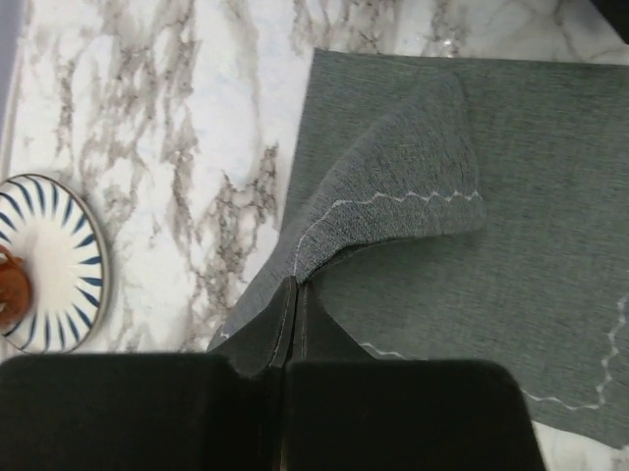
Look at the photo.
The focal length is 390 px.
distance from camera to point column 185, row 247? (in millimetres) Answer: Roughly 369 millimetres.
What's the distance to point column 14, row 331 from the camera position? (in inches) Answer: It's 17.6 inches away.
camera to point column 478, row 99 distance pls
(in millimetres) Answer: It's about 270 millimetres away.
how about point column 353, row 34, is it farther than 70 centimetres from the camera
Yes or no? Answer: No.
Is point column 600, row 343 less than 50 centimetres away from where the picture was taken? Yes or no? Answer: Yes.
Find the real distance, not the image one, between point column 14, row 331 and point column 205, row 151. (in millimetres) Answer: Just about 330 millimetres.
